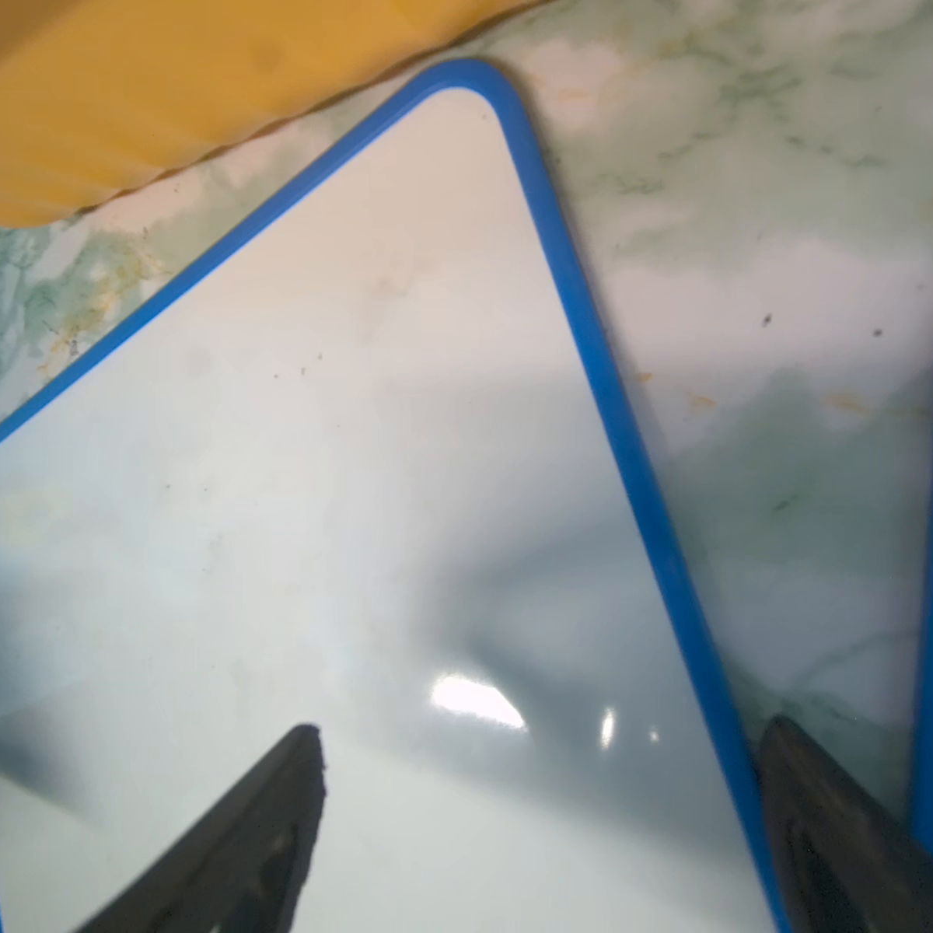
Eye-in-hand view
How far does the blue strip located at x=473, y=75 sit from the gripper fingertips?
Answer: 13.6 centimetres
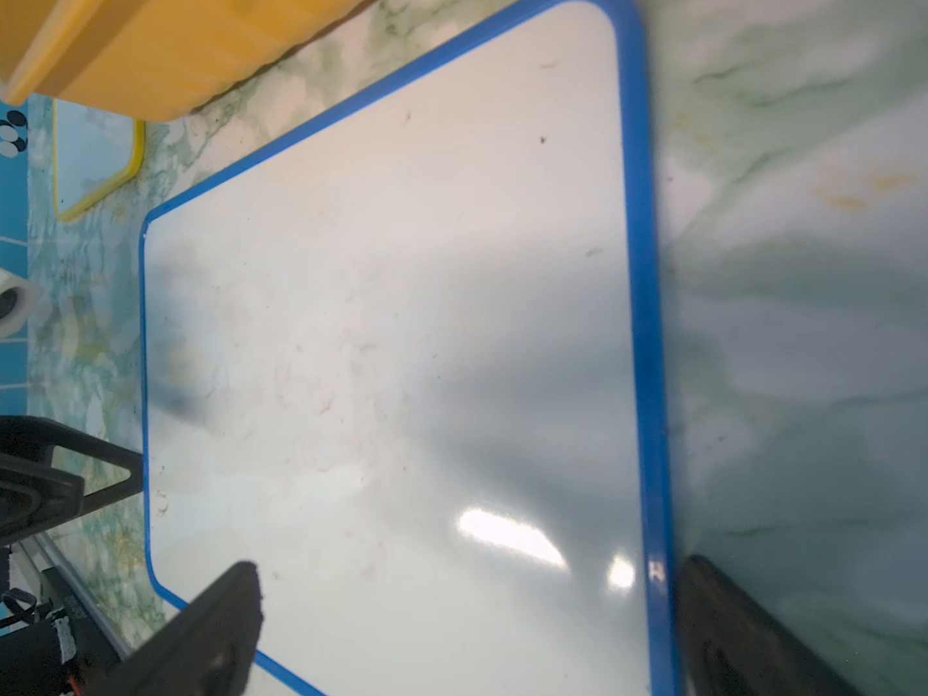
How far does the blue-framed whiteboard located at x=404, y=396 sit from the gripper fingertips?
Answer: 6.0 centimetres
